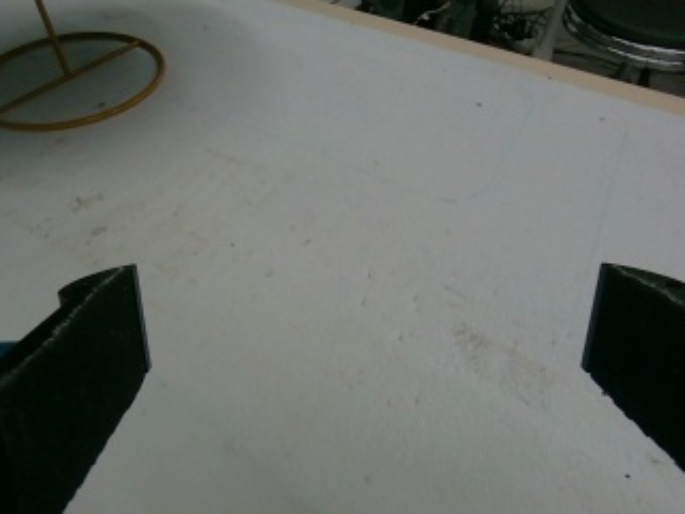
Comparing the surface at x=442, y=170 and the surface at x=352, y=296, the smaller distance from the camera belongs to the surface at x=352, y=296.
Comparing the surface at x=367, y=135 and the surface at x=22, y=251, the smaller distance from the camera belongs to the surface at x=22, y=251.
Comparing the surface at x=187, y=300 and the surface at x=144, y=125, the smaller distance from the camera belongs to the surface at x=187, y=300.
The depth of the surface at x=390, y=356 is 23.0 cm.
The estimated distance from the surface at x=390, y=356 to the surface at x=367, y=135 is 18.2 cm.
